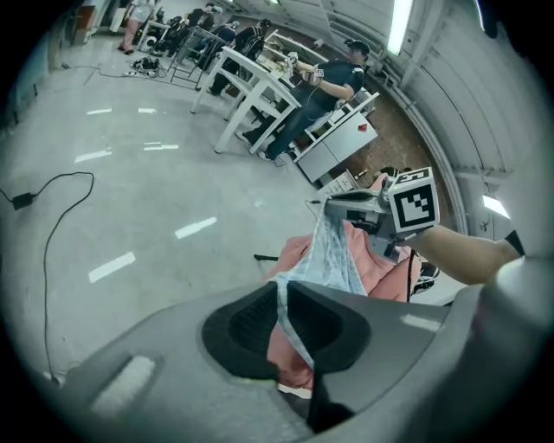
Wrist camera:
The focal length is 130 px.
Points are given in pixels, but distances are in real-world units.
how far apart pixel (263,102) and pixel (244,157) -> Approx. 0.58 m
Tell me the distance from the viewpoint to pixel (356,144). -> Approx. 1.84 m
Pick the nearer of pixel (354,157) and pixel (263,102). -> Pixel (263,102)
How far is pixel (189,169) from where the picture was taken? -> Approx. 0.76 m
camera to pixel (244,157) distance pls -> Approx. 1.30 m
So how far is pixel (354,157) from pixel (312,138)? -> Approx. 1.04 m
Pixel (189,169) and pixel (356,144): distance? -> Approx. 2.37 m
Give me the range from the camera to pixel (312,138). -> Approx. 2.11 m
